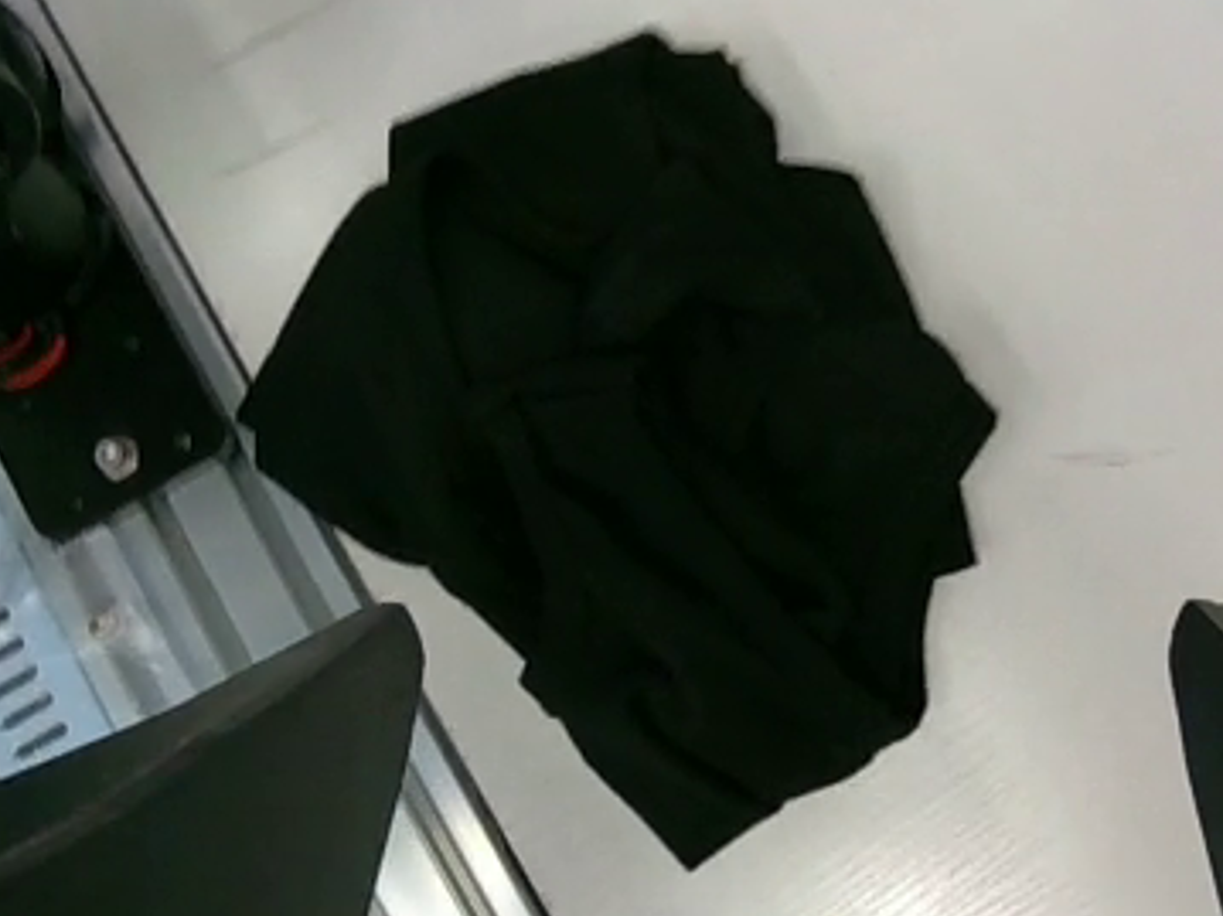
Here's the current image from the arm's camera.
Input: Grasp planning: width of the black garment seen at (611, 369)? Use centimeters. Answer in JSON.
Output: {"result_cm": 23.1}
